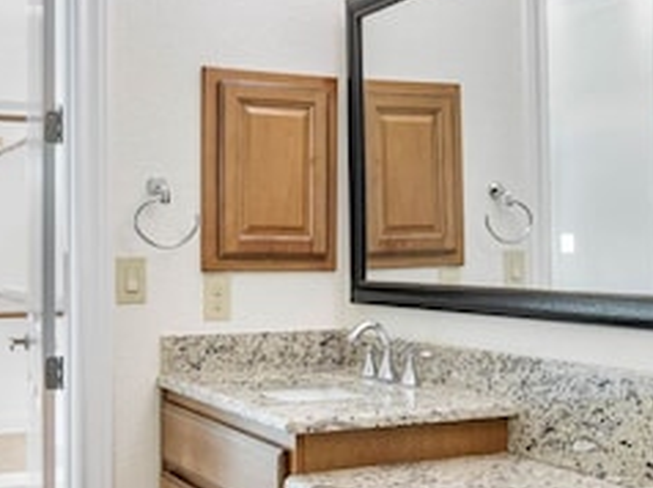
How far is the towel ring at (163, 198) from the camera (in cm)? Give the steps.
Opposite edges: (162, 177), (162, 251)
True size ≈ 19.3 cm
Apparent size = 251 - 177 = 74 px
Focal length ≈ 1020 px
Distance from the camera = focal length · true size / apparent size = 1020 · 19.3 / 74 = 266.0 cm
